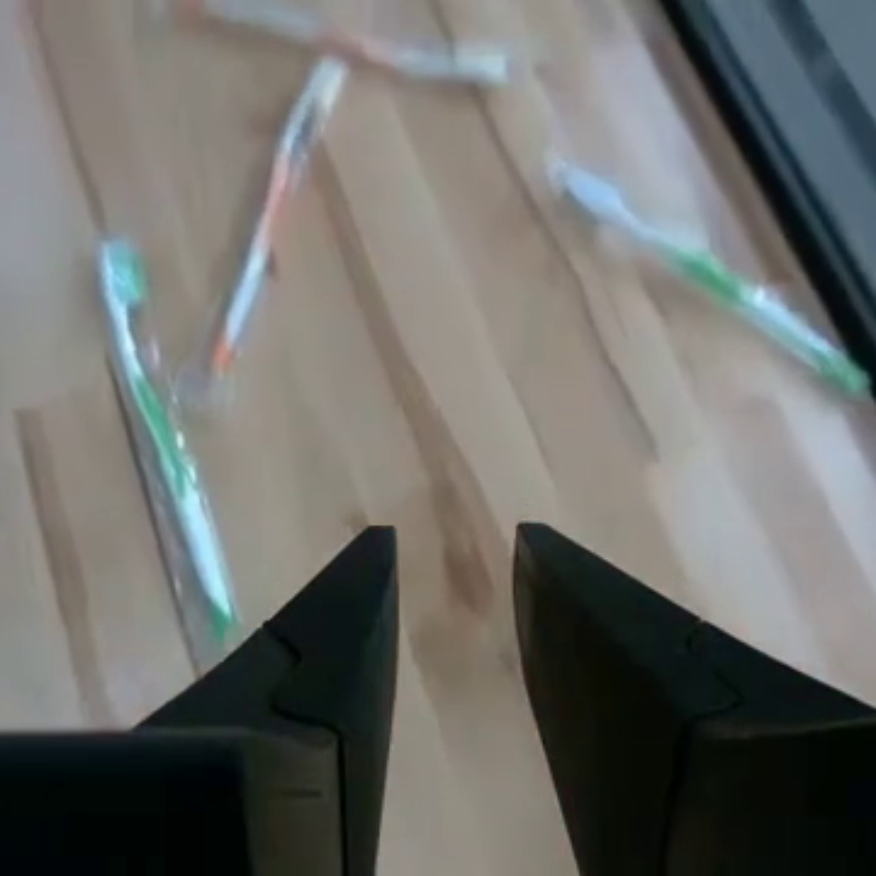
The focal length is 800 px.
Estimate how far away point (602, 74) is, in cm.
45.2
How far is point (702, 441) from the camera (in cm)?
38.8
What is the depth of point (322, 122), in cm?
41.0
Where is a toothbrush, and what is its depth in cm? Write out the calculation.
Pixel: (743, 295)
Edges: (548, 164), (867, 382)
Size in the image = √((867 - 548)² + (382 - 164)²) = 386 px
Actual size ≈ 19.9 cm
Distance = focal length × actual size / size in the image = 800 × 19.9 / 386 = 41.2 cm
